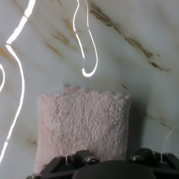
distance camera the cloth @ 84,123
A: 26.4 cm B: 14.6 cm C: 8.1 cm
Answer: A
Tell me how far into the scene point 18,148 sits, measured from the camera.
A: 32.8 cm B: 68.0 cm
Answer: A
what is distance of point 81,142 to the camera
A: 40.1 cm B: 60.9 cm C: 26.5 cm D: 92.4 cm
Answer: C
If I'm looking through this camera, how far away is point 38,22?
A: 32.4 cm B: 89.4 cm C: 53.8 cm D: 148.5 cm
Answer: A
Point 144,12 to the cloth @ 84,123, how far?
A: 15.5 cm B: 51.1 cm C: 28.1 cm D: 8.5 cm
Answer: A
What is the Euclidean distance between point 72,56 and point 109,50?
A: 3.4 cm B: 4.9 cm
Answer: B
